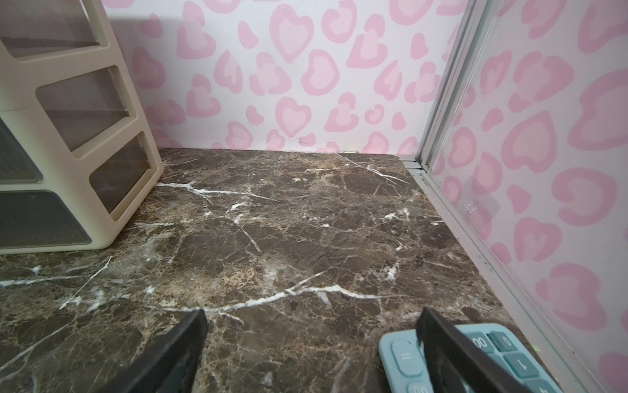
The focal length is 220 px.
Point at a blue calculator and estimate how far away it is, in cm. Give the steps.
Pixel: (402, 351)
Edge pixels: (379, 350), (527, 350)
Size in pixels = 527 - 379 = 148 px
Actual size ~ 11.7 cm
Depth = focal length * actual size / size in pixels = 220 * 11.7 / 148 = 17.4 cm
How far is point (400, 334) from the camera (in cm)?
18.7
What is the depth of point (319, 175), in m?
0.395
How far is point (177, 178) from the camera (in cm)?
35.7
